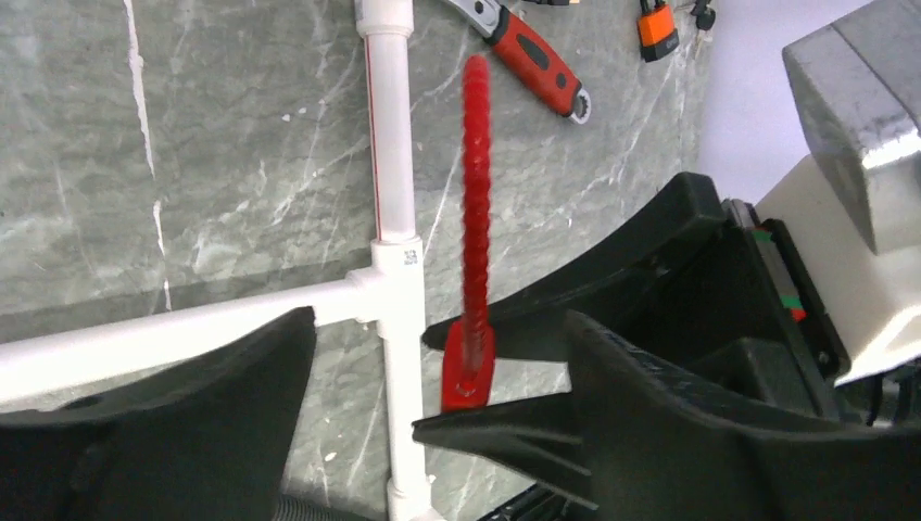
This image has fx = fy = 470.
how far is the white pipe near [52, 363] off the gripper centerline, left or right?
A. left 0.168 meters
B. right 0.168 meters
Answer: A.
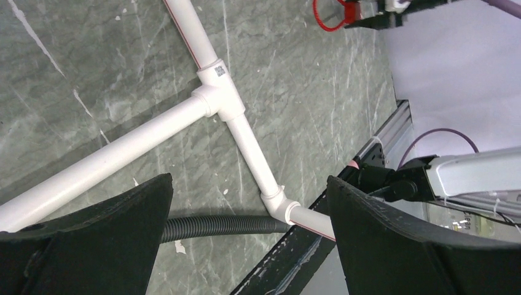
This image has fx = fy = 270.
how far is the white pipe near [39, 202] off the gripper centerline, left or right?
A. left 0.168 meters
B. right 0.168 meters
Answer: A.
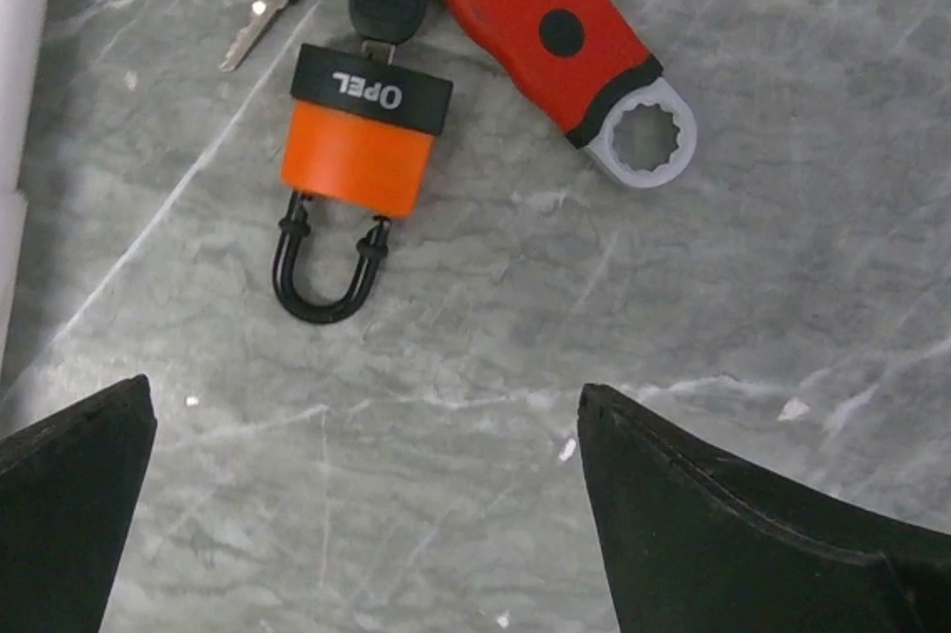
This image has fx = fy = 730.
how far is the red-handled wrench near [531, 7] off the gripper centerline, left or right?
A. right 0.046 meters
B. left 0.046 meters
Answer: A.
